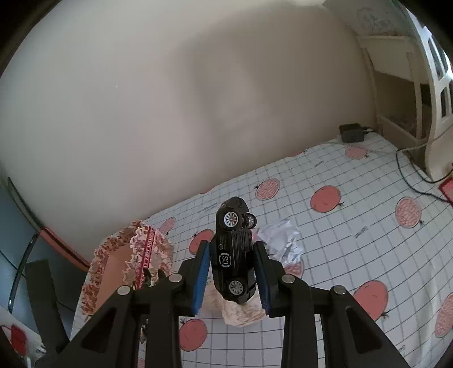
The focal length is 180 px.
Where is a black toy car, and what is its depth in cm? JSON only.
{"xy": [234, 252], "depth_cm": 10.4}
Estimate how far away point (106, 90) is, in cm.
36.7
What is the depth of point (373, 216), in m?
0.227
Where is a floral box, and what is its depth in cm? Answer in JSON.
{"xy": [136, 255], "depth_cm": 30.4}
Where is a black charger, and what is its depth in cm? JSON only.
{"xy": [351, 133], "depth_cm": 35.0}
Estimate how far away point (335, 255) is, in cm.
23.0
